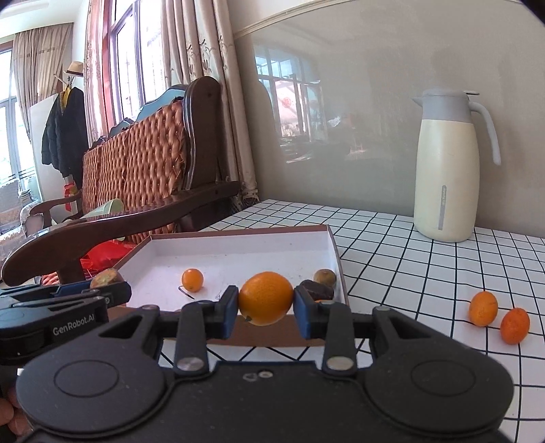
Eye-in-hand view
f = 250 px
What distance is the wooden sofa armrest at <119, 225> from the camera at? 47.2 cm.
Next: the checked tablecloth at <408, 258> or the brownish round fruit at <325, 276>, which is closer to the camera? The brownish round fruit.
I'm checking: the small orange kumquat at <192, 279> further than 10 cm from the camera? Write 1 for yes and 0 for no. 1
Of the two, the spot at pixel <400, 329> and the cream thermos jug at <446, 166>, which one is farther back? The cream thermos jug at <446, 166>.
By what amount is the spot at pixel <319, 183> deeper than the spot at pixel <333, 67>? 15.0 cm.
